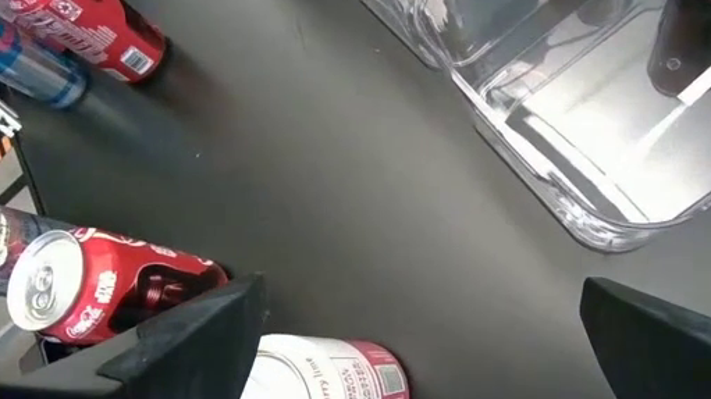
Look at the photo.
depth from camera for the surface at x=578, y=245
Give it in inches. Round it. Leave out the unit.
10
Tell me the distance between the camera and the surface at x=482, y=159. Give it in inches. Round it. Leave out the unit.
12
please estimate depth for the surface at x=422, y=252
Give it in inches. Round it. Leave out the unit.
12
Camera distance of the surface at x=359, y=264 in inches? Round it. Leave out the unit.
12
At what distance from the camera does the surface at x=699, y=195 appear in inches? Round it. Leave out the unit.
10
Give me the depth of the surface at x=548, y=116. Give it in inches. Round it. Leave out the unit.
12
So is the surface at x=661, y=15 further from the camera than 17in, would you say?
no
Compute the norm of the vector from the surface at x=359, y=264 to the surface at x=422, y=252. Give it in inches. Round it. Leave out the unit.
2
